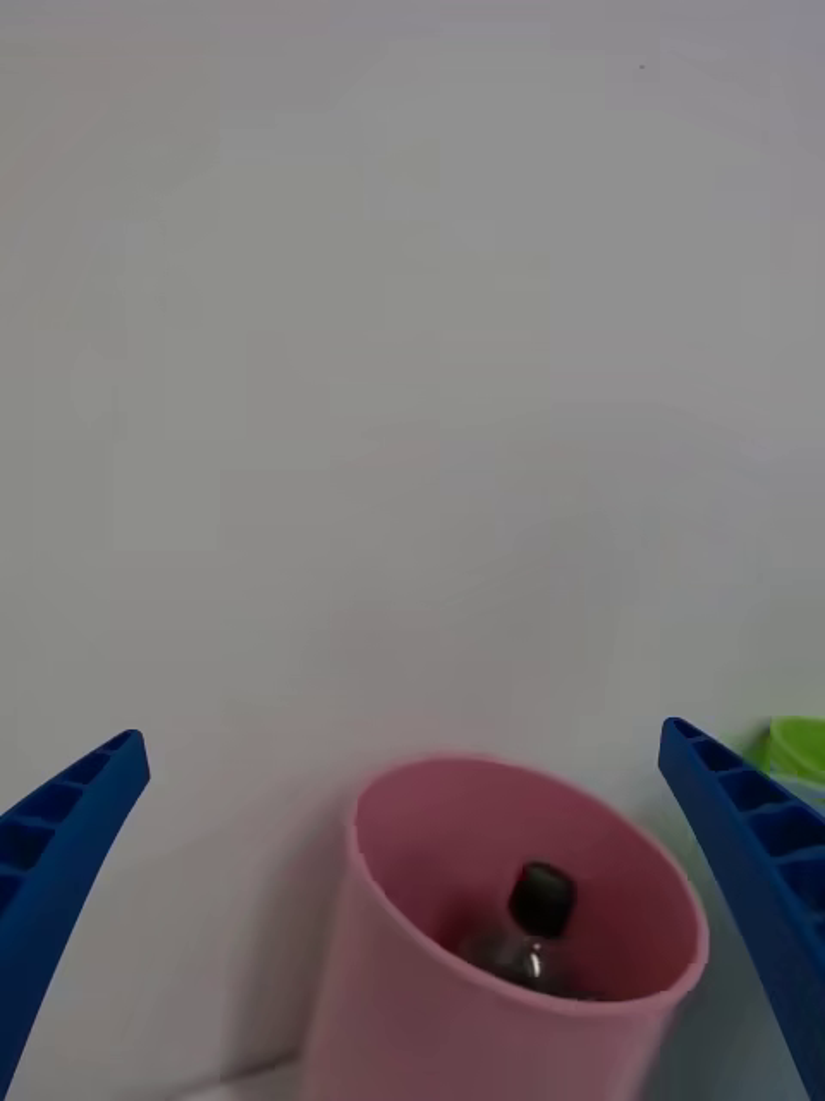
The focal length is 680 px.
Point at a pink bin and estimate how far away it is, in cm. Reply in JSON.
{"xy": [391, 1003], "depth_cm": 25.7}
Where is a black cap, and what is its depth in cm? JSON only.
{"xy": [540, 900], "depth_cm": 33.5}
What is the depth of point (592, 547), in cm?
40.6
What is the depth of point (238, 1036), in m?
0.387
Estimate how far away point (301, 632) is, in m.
0.329
